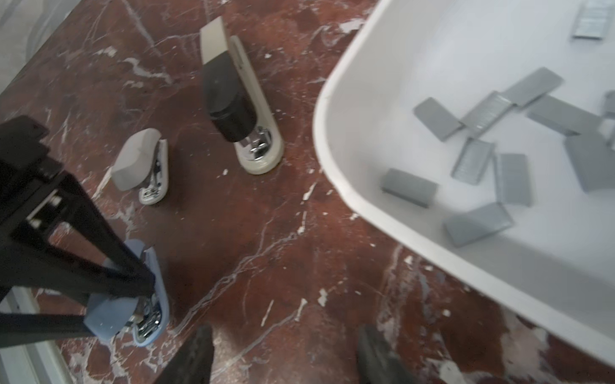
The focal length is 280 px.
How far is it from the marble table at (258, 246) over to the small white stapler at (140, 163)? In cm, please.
11.5
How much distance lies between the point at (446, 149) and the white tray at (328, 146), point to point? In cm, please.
8.8
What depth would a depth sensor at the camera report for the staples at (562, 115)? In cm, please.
16.1
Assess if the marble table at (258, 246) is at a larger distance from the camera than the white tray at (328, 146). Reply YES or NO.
YES
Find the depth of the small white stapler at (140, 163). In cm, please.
21.4
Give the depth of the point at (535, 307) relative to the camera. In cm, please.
9.1
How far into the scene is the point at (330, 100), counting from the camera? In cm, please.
13.7
